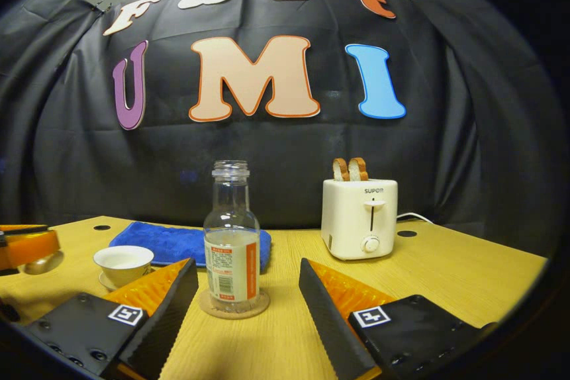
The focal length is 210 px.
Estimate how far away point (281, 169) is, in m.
0.586
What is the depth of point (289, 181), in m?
0.589
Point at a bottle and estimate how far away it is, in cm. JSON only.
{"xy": [231, 239], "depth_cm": 20.9}
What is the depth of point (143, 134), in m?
0.610
